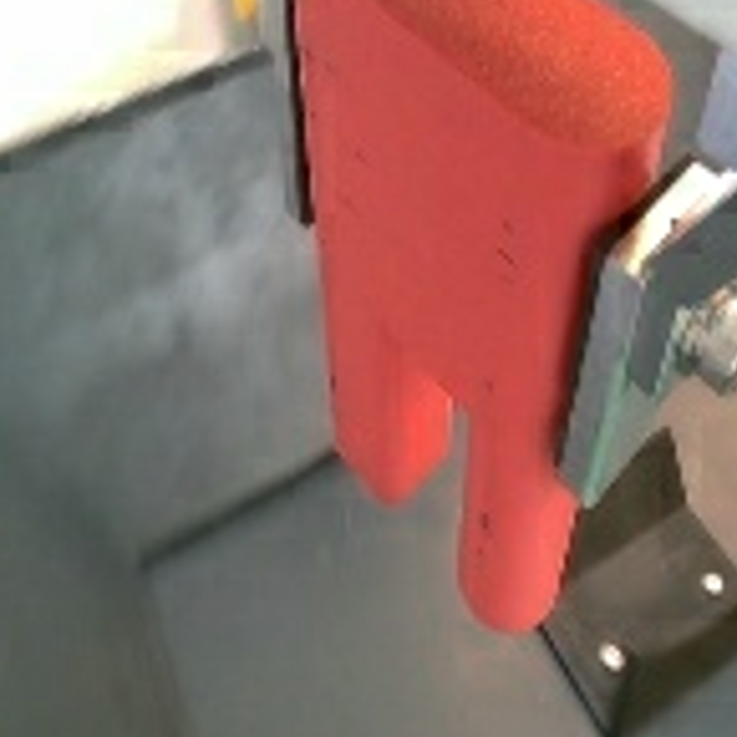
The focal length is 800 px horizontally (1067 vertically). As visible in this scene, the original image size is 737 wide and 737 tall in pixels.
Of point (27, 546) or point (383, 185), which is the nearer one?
point (383, 185)

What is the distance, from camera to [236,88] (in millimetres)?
547

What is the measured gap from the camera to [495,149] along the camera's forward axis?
4.35 inches

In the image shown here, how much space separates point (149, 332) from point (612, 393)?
0.440 m

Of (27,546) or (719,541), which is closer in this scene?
(27,546)

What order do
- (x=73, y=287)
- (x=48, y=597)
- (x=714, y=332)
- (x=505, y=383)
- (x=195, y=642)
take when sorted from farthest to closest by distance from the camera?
(x=73, y=287)
(x=195, y=642)
(x=48, y=597)
(x=505, y=383)
(x=714, y=332)

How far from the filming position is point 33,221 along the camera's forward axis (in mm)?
511

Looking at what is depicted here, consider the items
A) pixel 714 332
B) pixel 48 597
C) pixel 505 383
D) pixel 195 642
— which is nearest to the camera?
pixel 714 332

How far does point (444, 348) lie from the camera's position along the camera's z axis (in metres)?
0.143

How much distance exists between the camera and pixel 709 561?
47.1 cm

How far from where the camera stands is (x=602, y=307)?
0.363ft

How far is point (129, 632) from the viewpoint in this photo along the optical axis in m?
0.461

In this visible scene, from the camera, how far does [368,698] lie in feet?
1.478

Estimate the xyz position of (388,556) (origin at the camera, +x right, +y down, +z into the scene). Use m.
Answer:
(0.013, 0.091, 0.504)

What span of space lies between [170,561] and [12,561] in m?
0.108

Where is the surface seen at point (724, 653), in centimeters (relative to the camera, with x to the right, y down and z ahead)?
(20.0, 12.0, 42.9)

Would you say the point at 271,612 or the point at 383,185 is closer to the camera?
the point at 383,185

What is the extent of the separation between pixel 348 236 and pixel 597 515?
1.203ft

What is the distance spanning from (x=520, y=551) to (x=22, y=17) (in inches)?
20.62

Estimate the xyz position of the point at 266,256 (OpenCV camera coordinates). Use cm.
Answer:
(-6.7, -5.5, 54.2)

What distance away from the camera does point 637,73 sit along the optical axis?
0.108m

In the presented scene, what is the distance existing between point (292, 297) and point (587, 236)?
444mm
